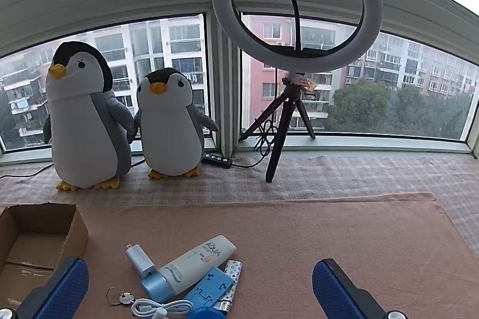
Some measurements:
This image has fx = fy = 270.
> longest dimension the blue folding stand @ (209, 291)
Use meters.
0.061
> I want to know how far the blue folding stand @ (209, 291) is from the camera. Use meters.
0.327
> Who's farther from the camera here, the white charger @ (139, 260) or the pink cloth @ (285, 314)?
white charger
